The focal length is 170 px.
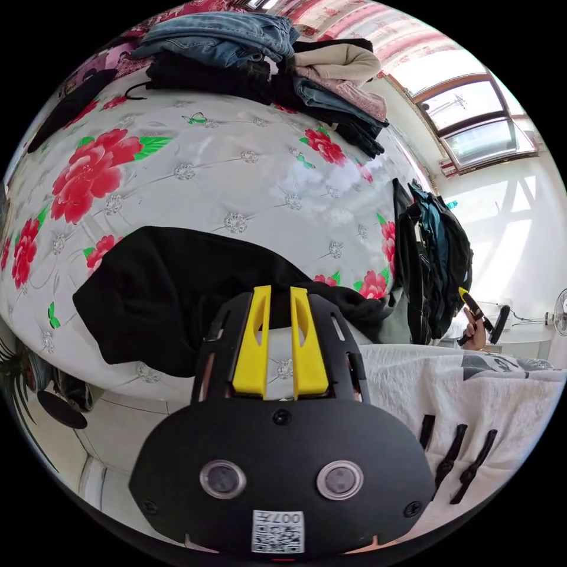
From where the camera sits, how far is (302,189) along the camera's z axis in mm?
256

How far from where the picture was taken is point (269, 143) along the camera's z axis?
0.771 ft

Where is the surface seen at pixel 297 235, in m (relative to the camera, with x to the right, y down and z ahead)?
(0.019, -0.076, 0.240)

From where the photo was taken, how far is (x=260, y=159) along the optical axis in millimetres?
223

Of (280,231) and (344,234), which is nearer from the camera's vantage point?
(280,231)

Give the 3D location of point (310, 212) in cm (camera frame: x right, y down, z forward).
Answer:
(4.3, -12.1, 25.7)

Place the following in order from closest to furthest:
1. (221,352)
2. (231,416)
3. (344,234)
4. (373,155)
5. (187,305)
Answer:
(231,416), (221,352), (187,305), (344,234), (373,155)

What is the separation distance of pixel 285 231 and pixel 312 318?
0.557 ft

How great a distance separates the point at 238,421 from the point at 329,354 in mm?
49

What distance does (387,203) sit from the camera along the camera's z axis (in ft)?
1.343

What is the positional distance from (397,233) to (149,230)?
1.792 ft

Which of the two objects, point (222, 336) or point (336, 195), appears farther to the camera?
point (336, 195)

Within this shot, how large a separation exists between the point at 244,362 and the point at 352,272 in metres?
0.269

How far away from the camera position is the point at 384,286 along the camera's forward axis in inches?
13.32

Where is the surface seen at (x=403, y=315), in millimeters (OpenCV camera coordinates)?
(301, 74, 354)

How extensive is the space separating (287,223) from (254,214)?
0.050 metres

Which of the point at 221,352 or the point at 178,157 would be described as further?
the point at 178,157

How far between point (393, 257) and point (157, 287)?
1.574 feet

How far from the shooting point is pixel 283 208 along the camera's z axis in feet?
0.765

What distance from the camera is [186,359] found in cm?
14.7

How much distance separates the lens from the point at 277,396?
0.194 metres

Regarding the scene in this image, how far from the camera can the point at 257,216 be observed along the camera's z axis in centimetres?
21.3

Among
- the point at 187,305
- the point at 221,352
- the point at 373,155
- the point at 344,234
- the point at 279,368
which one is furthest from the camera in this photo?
the point at 373,155
